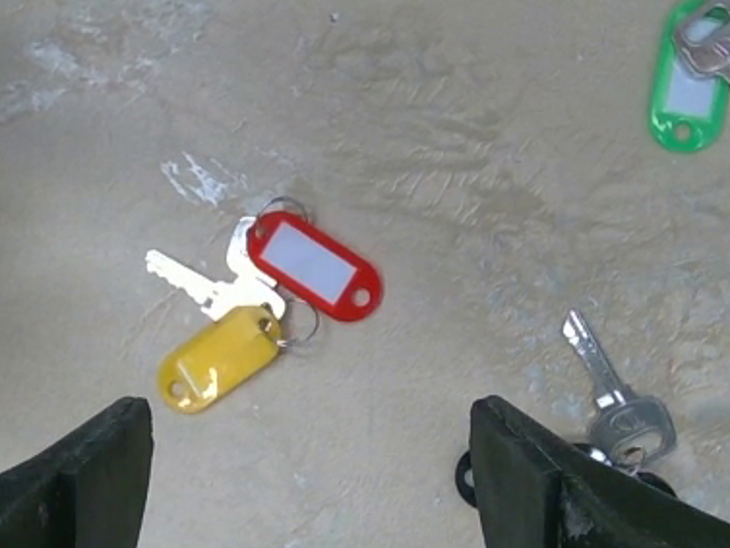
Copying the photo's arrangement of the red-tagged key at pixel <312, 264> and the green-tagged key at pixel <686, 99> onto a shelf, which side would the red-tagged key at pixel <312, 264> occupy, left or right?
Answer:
left
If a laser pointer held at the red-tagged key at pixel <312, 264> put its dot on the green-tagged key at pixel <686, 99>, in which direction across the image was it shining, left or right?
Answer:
right
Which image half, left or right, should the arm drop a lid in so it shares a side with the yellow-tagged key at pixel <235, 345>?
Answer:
left
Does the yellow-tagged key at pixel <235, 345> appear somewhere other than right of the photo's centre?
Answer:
yes
